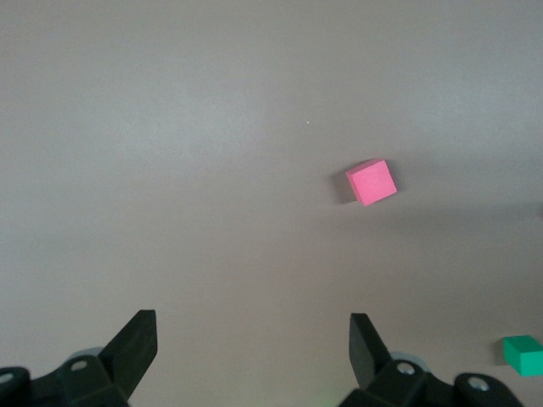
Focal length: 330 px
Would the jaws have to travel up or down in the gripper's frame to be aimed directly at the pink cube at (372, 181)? up
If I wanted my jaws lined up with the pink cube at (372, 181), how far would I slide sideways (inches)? right 6.8 inches
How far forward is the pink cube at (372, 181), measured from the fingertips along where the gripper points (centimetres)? roughly 39.2 centimetres
